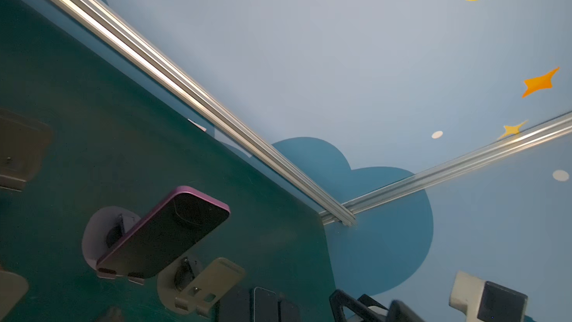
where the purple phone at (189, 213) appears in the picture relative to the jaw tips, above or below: above
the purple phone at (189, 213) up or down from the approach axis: down
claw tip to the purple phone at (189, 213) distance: 6.5 inches
